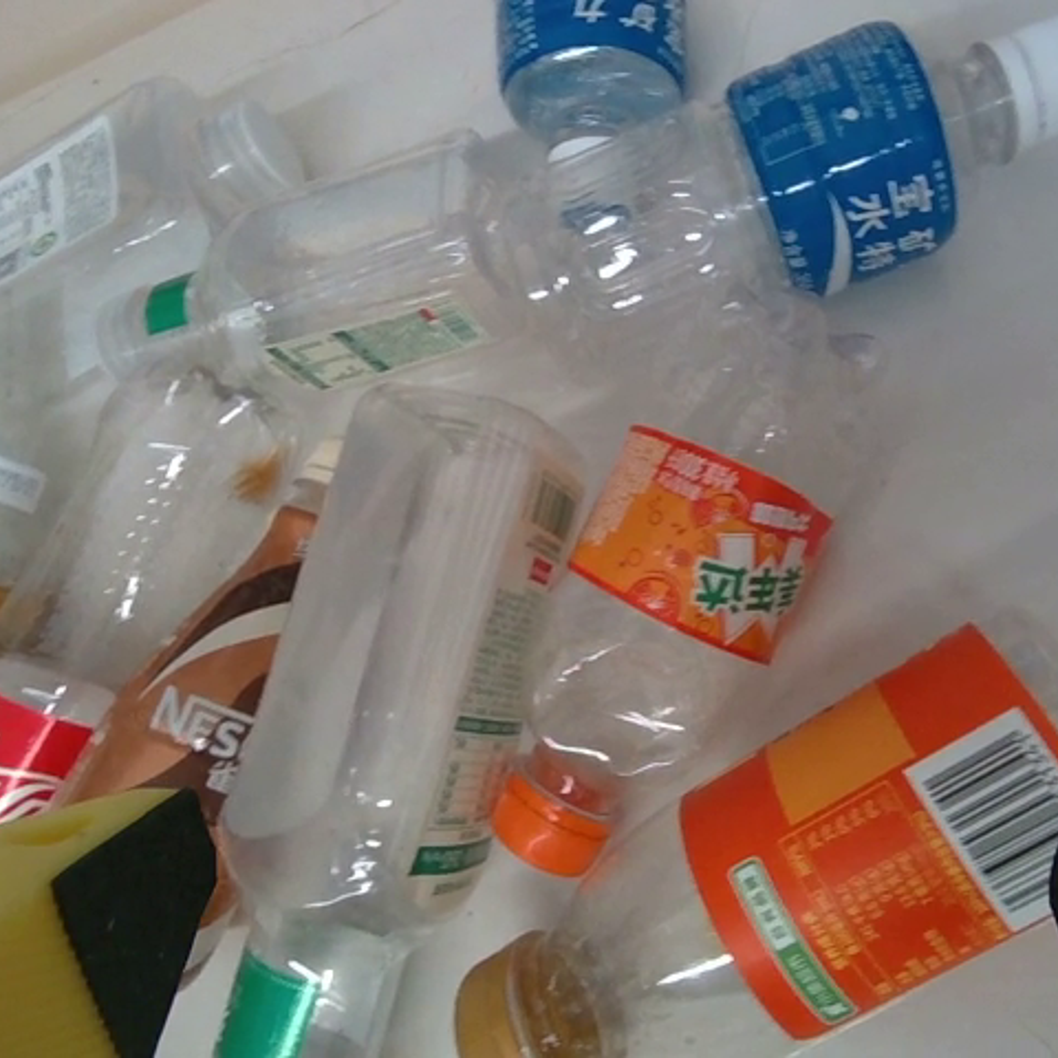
Someone faces the lens and wants the brown coffee bottle located at (208, 706). Starting from the orange-labelled bottle located at (889, 862), which way should they reach, their left or right?
right

Suppose someone insists the orange-labelled bottle located at (889, 862) is not closer to the camera than the brown coffee bottle located at (208, 706). Are they wrong or right?
wrong

Want the orange-capped bottle located at (691, 563) closer to the image centre? Push it from which side, right or left?
right

To make the brown coffee bottle located at (208, 706) bump the orange-capped bottle located at (691, 563) by a sideways shove, should the shove go rightward or leftward, as the camera sees it?
rightward

After spinning the image a half circle, would the blue-labelled bottle located at (845, 155) lie left or right of centre?
left

If this photo were rotated 180 degrees, would the orange-labelled bottle located at (889, 862) end up right of centre?
no

